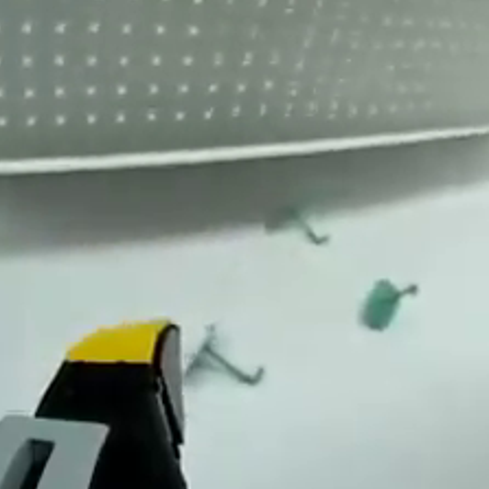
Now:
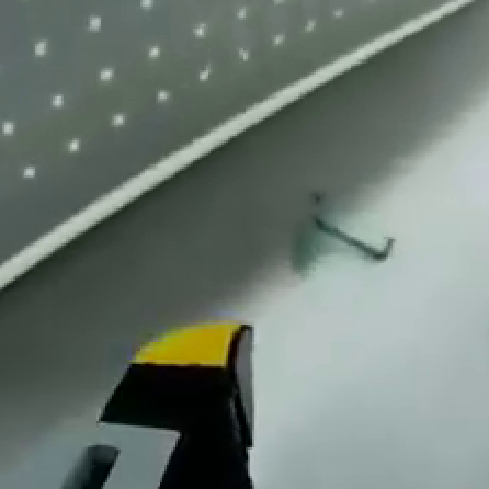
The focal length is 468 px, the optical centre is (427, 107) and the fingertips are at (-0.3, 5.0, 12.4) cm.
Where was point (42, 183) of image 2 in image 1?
[125, 127]
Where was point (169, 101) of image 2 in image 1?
[211, 119]
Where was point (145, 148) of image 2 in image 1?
[190, 139]
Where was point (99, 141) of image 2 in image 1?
[163, 122]
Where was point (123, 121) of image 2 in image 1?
[182, 118]
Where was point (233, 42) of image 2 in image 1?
[264, 102]
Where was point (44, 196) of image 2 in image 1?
[123, 135]
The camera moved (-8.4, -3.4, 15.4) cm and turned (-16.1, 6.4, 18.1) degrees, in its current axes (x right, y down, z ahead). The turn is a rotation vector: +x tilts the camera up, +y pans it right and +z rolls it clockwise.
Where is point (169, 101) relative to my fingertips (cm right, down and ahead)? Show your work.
Match in image 1: (211, 119)
Lens distortion: too large to triangulate
Estimated depth ≈ 20.6 cm
Right of the camera ≈ -12.7 cm
Down from the camera ≈ -0.3 cm
From the fingertips = (right, down, depth) - fingertips = (-12.7, -0.3, 20.6) - (-0.3, 5.0, 12.4) = (-12.4, -5.3, 8.2) cm
If I closed now, would that point be between the fingertips? no
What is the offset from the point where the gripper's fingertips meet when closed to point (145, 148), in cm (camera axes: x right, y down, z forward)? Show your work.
Match in image 1: (190, 139)
Lens distortion: too large to triangulate
Estimated depth ≈ 20.4 cm
Right of the camera ≈ -14.2 cm
Down from the camera ≈ 2.1 cm
From the fingertips = (right, down, depth) - fingertips = (-14.2, 2.1, 20.4) - (-0.3, 5.0, 12.4) = (-13.9, -2.9, 8.0) cm
If I closed now, would that point be between the fingertips? no
